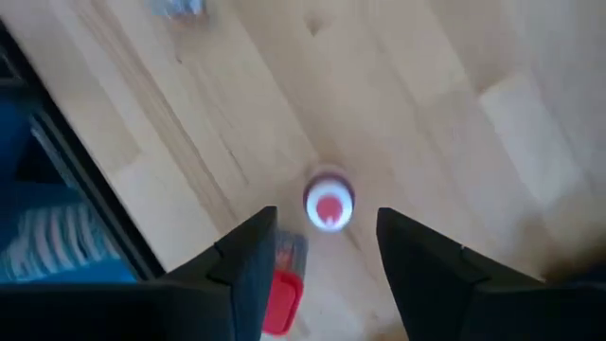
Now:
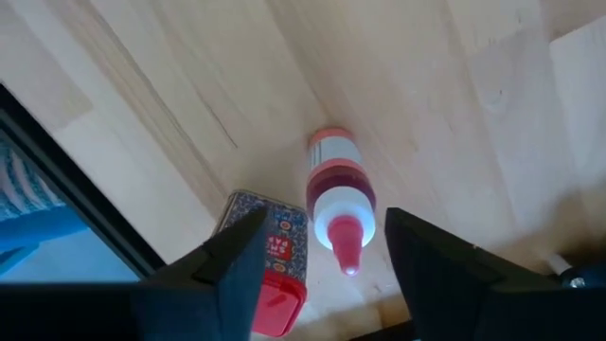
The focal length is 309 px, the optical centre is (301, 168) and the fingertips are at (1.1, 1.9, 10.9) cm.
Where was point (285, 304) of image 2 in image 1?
[285, 295]
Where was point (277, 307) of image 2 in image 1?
[279, 297]
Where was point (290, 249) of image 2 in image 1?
[290, 258]
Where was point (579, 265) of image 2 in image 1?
[555, 282]
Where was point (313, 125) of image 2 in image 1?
[309, 162]
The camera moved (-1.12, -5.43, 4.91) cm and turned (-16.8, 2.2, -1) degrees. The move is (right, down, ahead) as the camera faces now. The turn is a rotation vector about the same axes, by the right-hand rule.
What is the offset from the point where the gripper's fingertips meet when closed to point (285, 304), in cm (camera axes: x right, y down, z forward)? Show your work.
In image 1: (285, 295)
Lens distortion: small
With the camera's turn undone = (285, 295) rotated by (16.8, -2.2, 1) degrees = (273, 198)
Parallax in y = 198 - 304 = -106 px
Pixels from centre = 198 - 168 = 30 px
Depth = (focal length · move down - pixels from centre · move ahead) / parallax = (309 · (-5.43) - 30 · 4.91) / (-106) = (-1677.87 - 147.3) / (-106) = -1825.17 / (-106) = 17.2 cm
Right of the camera = (x - centre x) · depth / focal length = (285 - 301) · 17.2 / 309 = -0.9 cm
Down from the camera = (y - centre y) · depth / focal length = (304 - 168) · 17.2 / 309 = 7.6 cm
From the fingertips = (right, down, depth) - fingertips = (-0.9, 7.6, 17.2) - (1.1, 1.9, 10.9) = (-2.0, 5.7, 6.3) cm
Between the fingers? no
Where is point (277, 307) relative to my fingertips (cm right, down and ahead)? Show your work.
In image 1: (279, 297)
Lens distortion: small
With the camera's turn undone = (279, 297) rotated by (16.8, -2.2, 1) degrees = (268, 199)
Parallax in y = 199 - 307 = -108 px
Pixels from centre = 199 - 168 = 31 px
Depth = (focal length · move down - pixels from centre · move ahead) / parallax = (309 · (-5.43) - 31 · 4.91) / (-108) = (-1677.87 - 152.21) / (-108) = -1830.08 / (-108) = 16.9 cm
Right of the camera = (x - centre x) · depth / focal length = (277 - 301) · 16.9 / 309 = -1.3 cm
Down from the camera = (y - centre y) · depth / focal length = (307 - 168) · 16.9 / 309 = 7.6 cm
From the fingertips = (right, down, depth) - fingertips = (-1.3, 7.6, 16.9) - (1.1, 1.9, 10.9) = (-2.4, 5.7, 6.0) cm
Between the fingers? no
